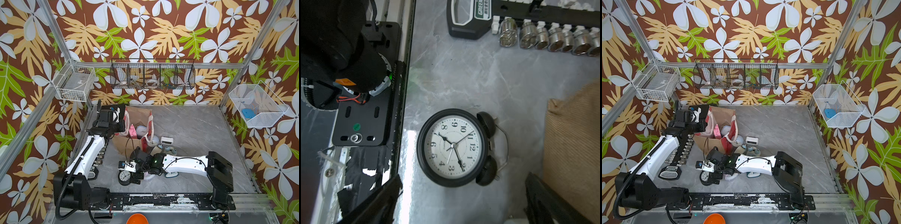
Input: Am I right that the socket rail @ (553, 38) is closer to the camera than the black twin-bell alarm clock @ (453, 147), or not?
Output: no
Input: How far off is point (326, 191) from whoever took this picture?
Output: 177 mm
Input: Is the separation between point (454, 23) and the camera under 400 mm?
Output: yes
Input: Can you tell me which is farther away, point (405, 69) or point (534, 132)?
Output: point (405, 69)
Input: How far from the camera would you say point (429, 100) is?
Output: 207 mm
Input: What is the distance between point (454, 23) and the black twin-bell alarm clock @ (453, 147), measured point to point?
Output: 192 mm
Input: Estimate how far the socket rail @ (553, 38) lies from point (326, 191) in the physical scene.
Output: 406 mm
